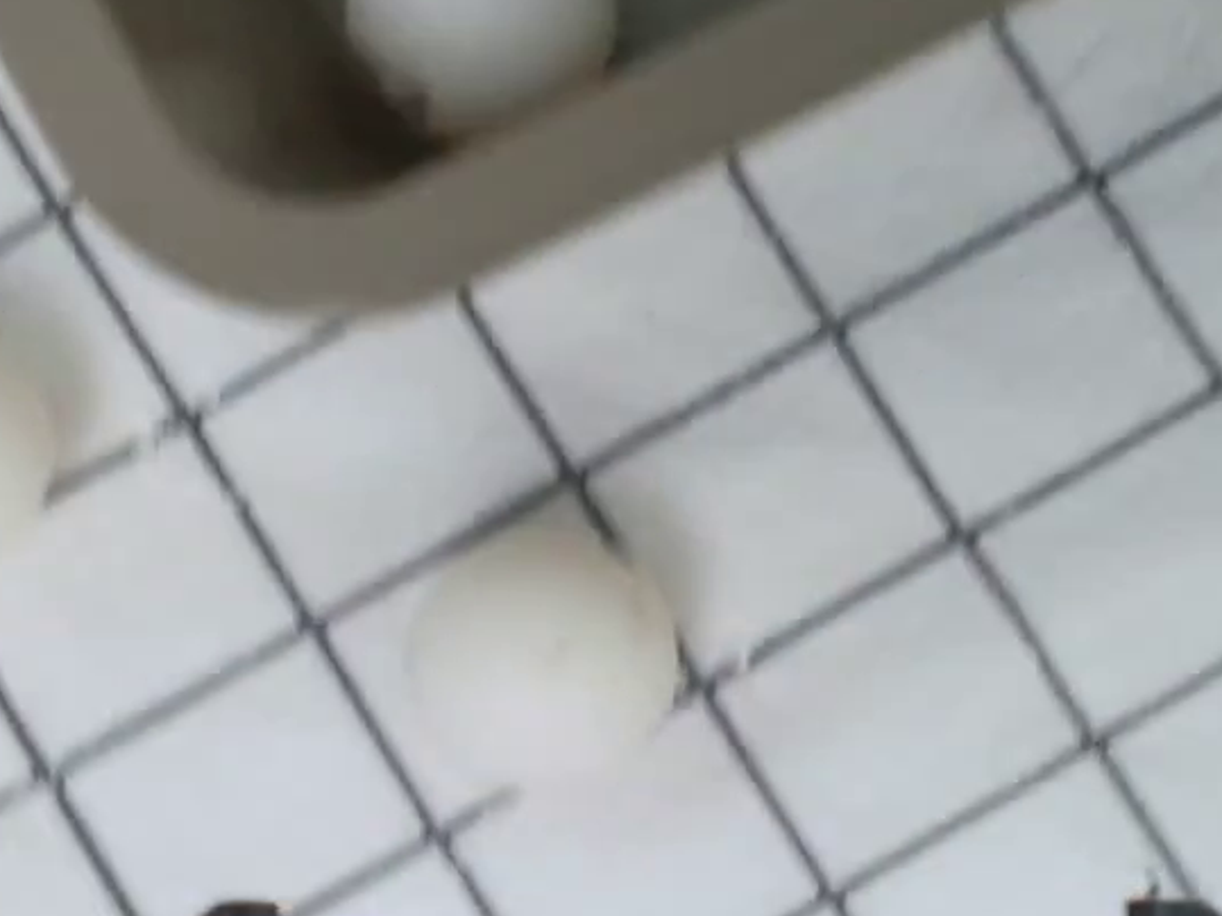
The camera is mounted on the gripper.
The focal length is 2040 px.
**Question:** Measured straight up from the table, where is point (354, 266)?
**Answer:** Its height is 3.5 inches.

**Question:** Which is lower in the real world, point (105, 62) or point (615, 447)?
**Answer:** Point (615, 447) is lower.

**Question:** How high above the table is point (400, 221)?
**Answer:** It's 3.5 inches up.

